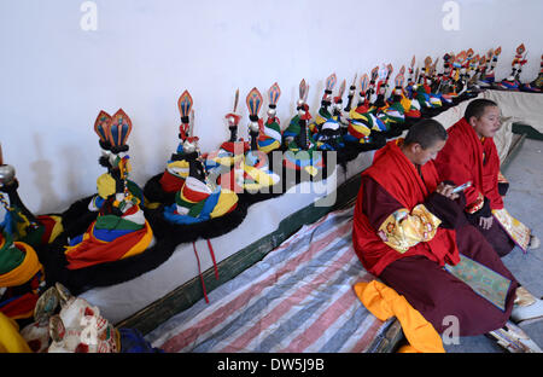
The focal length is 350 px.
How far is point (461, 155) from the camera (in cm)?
215.1
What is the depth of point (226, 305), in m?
1.654
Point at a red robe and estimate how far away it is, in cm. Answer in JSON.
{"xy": [408, 197], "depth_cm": 174.8}
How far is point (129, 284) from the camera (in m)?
1.409
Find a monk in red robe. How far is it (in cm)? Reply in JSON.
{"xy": [425, 236], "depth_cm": 163.4}
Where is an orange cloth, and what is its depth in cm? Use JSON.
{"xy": [403, 313], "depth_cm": 156.8}
